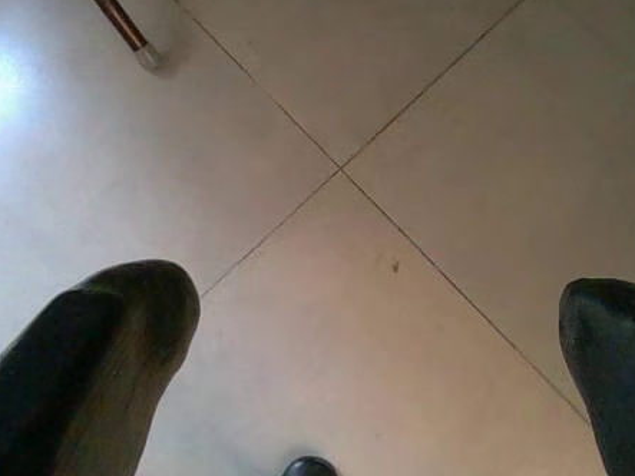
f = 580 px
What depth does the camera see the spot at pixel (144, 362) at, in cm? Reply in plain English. The estimated depth of the spot at pixel (144, 362) from the camera is 8.3 centimetres.
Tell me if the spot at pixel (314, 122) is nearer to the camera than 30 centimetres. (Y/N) N
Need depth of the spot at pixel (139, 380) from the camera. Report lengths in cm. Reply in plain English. The range from the camera to the spot at pixel (139, 380) is 8.2 centimetres.
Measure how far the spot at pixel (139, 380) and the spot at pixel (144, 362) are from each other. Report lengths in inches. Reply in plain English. Straight-line distance, the spot at pixel (139, 380) to the spot at pixel (144, 362): 0.1 inches.
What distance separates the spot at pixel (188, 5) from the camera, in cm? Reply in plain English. The range from the camera to the spot at pixel (188, 5) is 74.2 centimetres.
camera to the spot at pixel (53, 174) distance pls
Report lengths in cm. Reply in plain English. In this image, the depth of the spot at pixel (53, 174) is roughly 72.3 centimetres.
